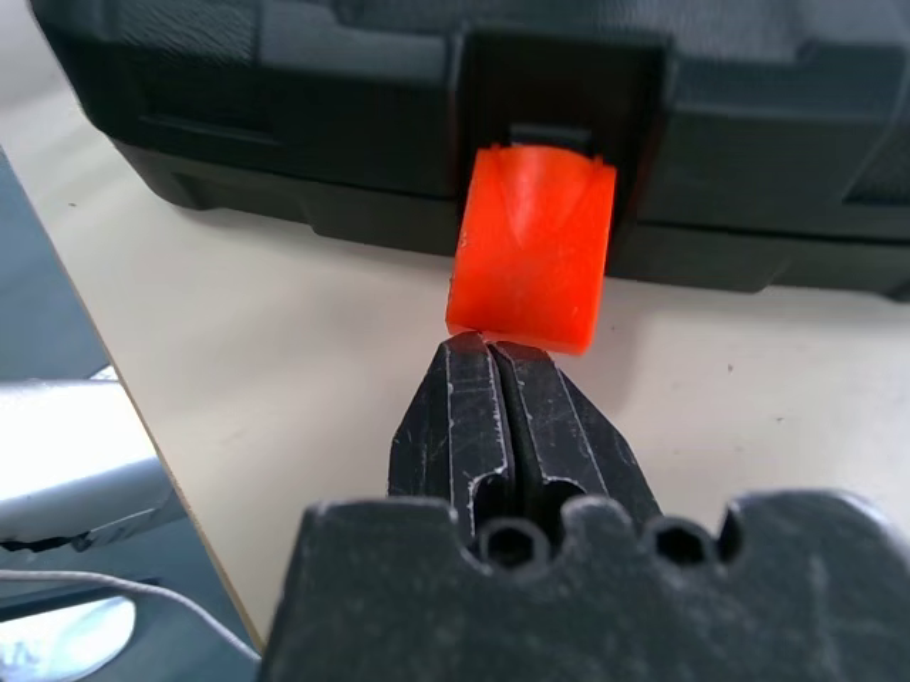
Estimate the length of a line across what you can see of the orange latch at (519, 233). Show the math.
Real span ≈ 2.8 cm
Edge pixels: (460, 223), (607, 248)
Span in the image = sqrt((607 - 460)^2 + (248 - 223)^2) = 149 px
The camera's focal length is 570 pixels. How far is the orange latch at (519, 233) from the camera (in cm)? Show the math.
Distance from the camera = focal length * real span / span in the image = 570 * 2.8 / 149 = 10.7 cm
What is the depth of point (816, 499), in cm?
5.2
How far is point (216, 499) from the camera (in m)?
0.130
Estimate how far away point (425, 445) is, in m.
0.068
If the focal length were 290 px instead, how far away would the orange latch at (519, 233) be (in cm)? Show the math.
Distance from the camera = focal length * real span / span in the image = 290 * 2.8 / 149 = 5.4 cm
